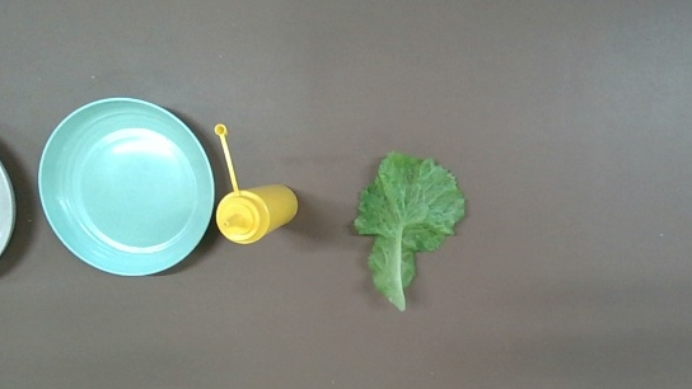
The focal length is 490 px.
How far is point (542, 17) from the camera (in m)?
0.537
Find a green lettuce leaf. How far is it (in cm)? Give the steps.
Pixel: (412, 207)
Endpoints: (371, 268), (438, 165)
Size in pixels = sqrt((438 - 371)^2 + (268 - 165)^2) = 123 px
Real size ≈ 13.9 cm
Distance = focal length * real size / size in pixels = 490 * 13.9 / 123 = 55.4 cm
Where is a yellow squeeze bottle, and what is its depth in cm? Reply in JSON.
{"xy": [248, 214], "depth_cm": 42.1}
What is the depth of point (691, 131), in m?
0.552
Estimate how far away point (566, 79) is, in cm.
54.6
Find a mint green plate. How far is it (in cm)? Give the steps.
Pixel: (124, 173)
Endpoints: (86, 106), (167, 268)
Size in pixels = sqrt((167 - 86)^2 + (268 - 106)^2) = 181 px
Real size ≈ 19.9 cm
Distance = focal length * real size / size in pixels = 490 * 19.9 / 181 = 53.9 cm
